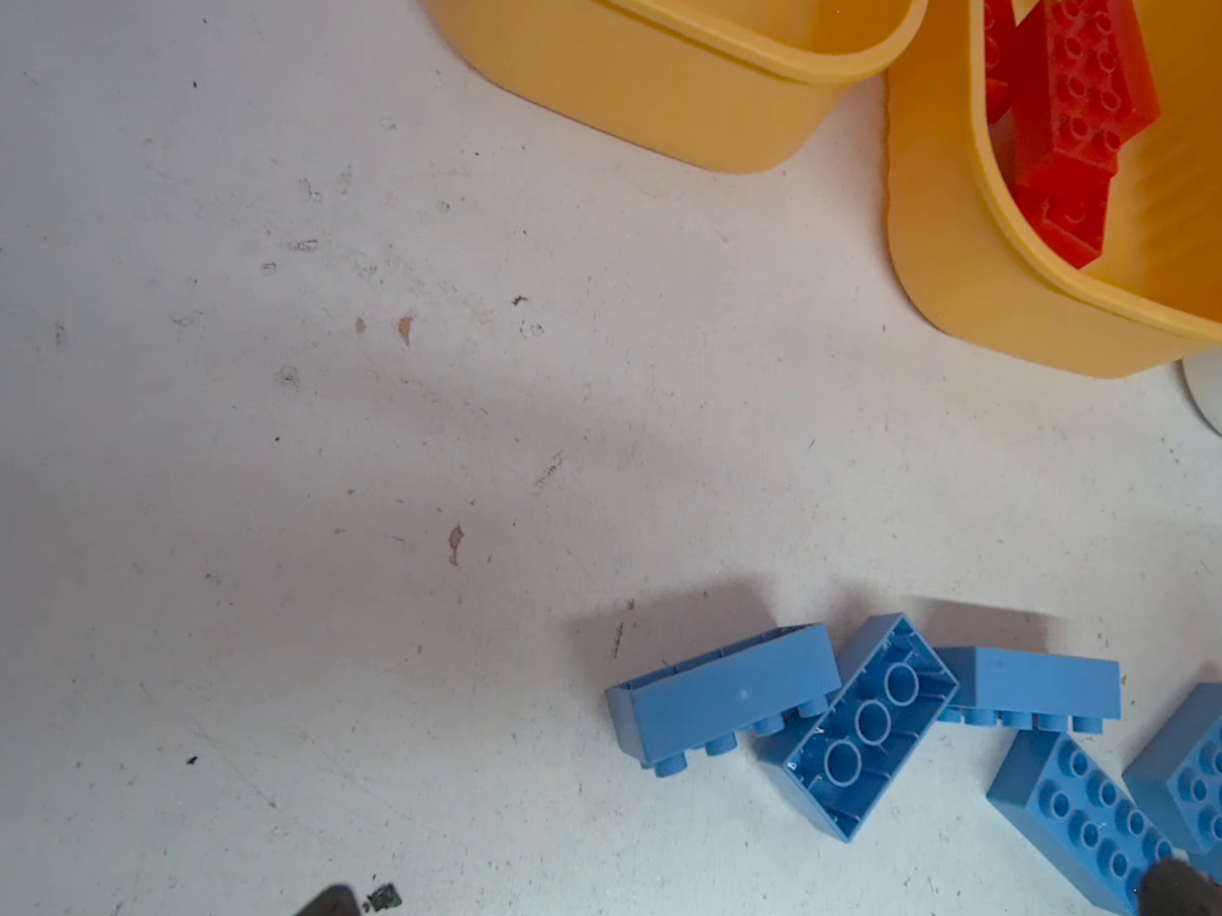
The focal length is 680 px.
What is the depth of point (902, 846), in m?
0.24
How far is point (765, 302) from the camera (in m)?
0.25
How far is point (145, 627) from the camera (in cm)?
17.4
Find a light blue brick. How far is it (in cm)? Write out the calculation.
Location: (1053, 792)
Endpoints: (1045, 856), (1117, 785)
Span in pixels = √((1117 − 1045)² + (856 − 785)²) = 101 px
True span ≈ 3.5 cm
Depth = focal length × true span / span in pixels = 680 × 3.5 / 101 = 23.6 cm
